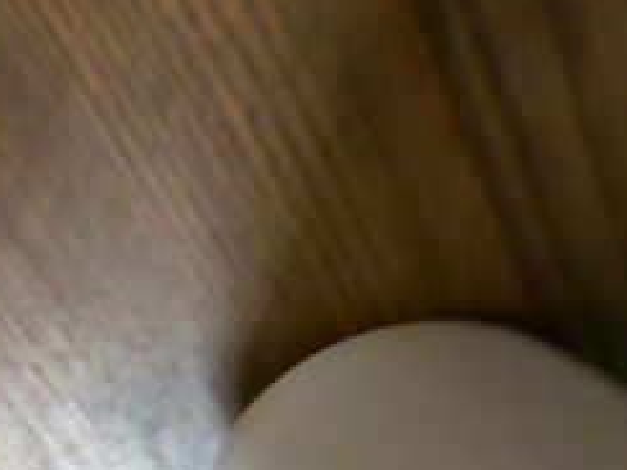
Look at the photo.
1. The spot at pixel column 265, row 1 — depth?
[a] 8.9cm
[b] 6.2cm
a
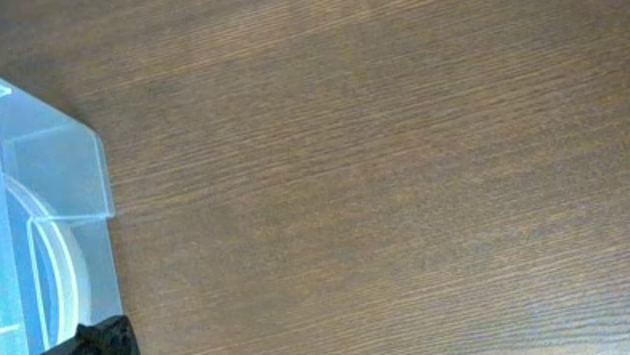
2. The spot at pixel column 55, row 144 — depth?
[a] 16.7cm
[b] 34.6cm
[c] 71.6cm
b
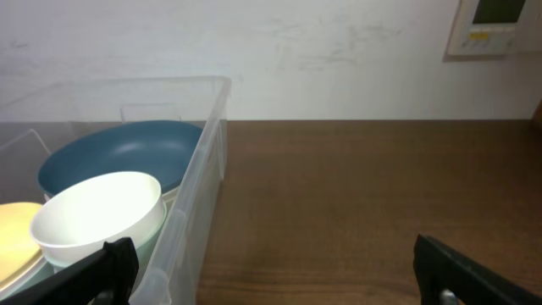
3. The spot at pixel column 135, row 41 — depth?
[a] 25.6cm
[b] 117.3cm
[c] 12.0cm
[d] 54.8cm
d
